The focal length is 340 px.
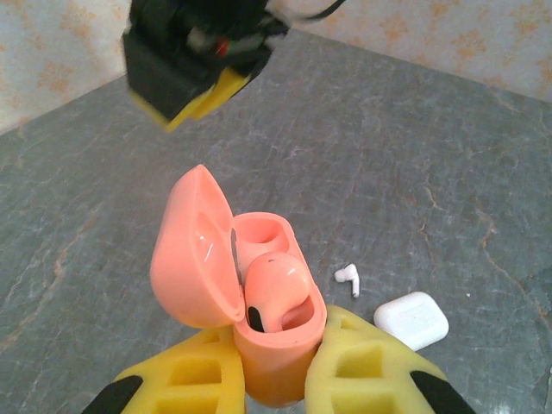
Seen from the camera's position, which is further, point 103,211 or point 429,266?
point 103,211

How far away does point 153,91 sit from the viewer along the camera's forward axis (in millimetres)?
218

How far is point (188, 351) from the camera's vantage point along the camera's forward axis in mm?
71

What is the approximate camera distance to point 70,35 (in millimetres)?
526

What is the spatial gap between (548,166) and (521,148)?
4.2 centimetres

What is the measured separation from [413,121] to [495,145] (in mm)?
117

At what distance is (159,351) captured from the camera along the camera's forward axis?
29.1cm

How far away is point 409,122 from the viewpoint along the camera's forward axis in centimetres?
51.2

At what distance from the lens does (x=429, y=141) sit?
18.95 inches

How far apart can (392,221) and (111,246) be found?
31.1cm

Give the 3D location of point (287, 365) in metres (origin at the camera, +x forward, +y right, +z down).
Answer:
(0.071, 0.003, 0.033)

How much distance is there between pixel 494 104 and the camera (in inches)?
21.50

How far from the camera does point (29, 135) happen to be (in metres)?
0.493

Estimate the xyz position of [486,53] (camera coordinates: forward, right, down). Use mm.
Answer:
(602, 384, -276)

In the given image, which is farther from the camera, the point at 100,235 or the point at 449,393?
the point at 100,235

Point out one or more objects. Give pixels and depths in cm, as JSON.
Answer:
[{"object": "lid", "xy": [195, 250], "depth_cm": 6.4}, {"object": "open coral-pink charging case", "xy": [278, 345], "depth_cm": 6.8}]

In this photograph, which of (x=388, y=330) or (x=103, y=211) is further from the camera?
(x=103, y=211)

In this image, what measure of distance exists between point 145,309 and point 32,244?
159 millimetres
